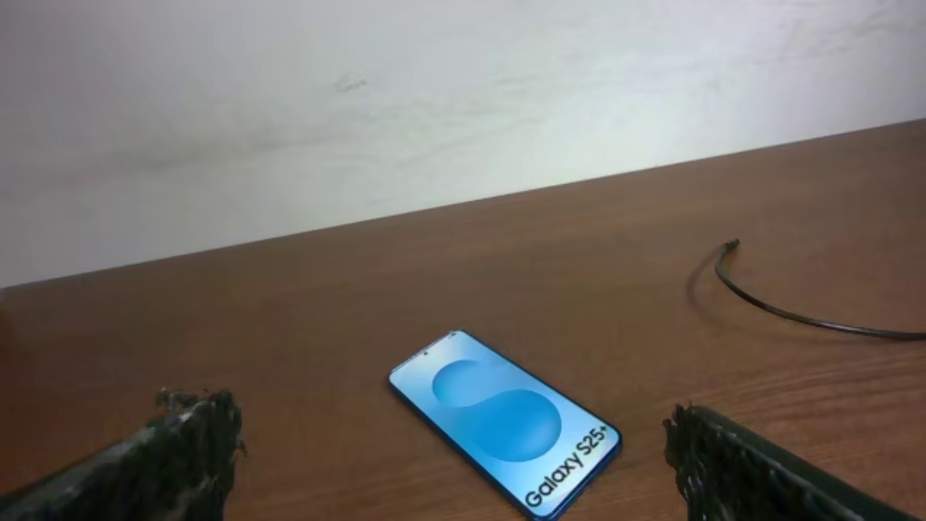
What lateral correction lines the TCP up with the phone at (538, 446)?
right by 4 cm
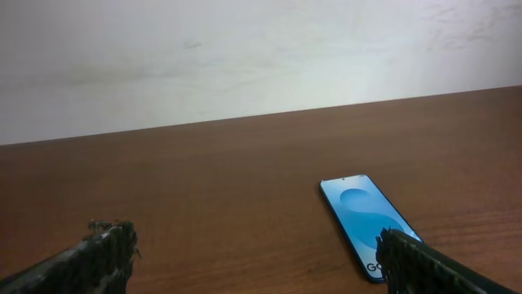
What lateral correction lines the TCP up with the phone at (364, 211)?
right by 13 cm
